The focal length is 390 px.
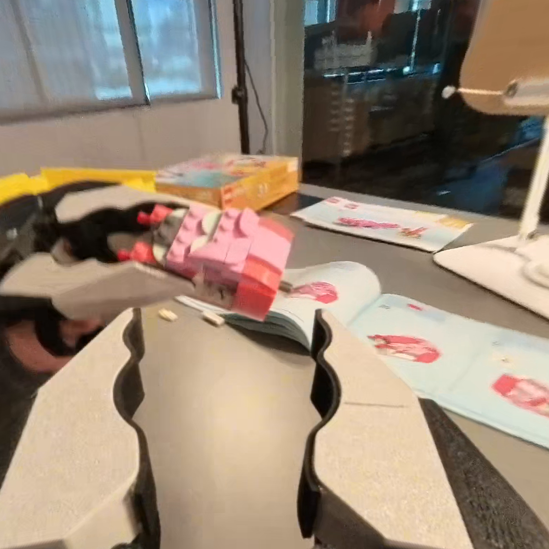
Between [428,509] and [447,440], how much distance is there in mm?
19

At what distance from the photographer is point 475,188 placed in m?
3.596

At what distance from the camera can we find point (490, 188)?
11.586 feet

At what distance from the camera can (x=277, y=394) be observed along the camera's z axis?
27.8 cm

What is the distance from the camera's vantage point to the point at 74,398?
0.271 ft

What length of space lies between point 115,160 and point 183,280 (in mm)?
3356

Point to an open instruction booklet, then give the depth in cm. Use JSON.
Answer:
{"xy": [466, 363], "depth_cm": 31.0}

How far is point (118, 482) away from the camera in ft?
0.205

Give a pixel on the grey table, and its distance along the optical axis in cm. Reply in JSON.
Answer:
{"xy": [217, 383], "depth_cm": 28.8}

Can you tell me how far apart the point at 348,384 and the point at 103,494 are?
2.39 inches

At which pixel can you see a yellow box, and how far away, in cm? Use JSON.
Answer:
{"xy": [227, 179], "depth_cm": 64.5}

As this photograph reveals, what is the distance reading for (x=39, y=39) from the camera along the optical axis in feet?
8.828

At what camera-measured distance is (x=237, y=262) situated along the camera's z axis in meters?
0.151

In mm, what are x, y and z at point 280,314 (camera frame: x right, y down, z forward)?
(4, 36, 326)

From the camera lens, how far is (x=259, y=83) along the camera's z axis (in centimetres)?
366.8

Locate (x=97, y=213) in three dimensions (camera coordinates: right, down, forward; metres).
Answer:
(-0.093, -0.030, 0.200)

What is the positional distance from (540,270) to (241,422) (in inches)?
14.06
